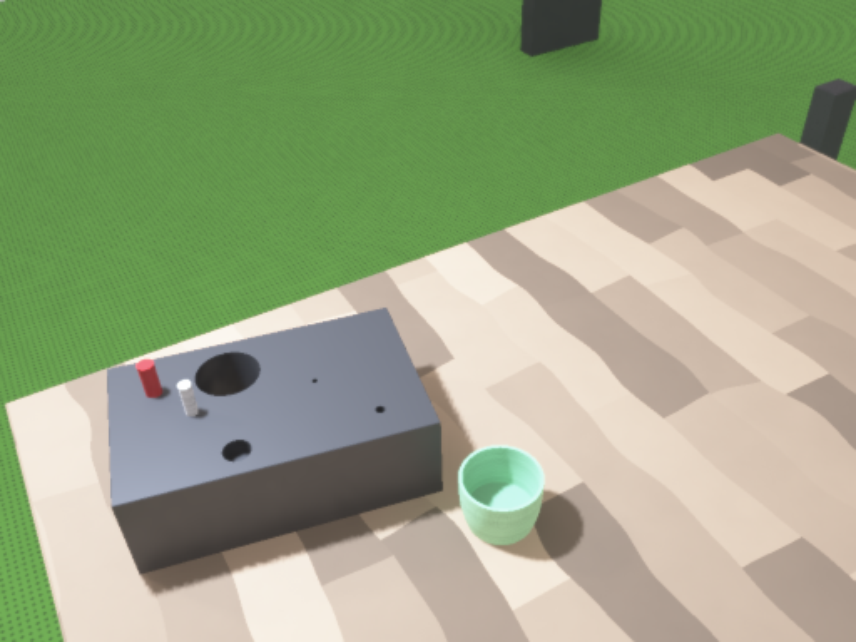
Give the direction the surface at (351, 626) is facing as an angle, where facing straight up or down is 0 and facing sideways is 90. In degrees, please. 0°
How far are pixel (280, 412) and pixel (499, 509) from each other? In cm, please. 15.8 cm
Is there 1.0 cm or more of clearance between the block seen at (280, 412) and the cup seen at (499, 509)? Yes
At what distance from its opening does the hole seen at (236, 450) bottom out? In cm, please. 1.3 cm
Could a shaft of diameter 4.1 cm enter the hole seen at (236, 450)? No
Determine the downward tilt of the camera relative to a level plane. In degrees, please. 39°
